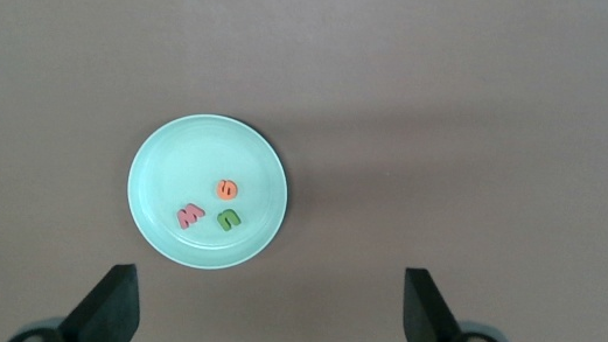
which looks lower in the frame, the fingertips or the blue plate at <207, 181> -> the fingertips
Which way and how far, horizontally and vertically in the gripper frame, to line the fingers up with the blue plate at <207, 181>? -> left by 11.1 centimeters and down by 7.6 centimeters
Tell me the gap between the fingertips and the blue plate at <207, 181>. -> approximately 43.3 centimeters
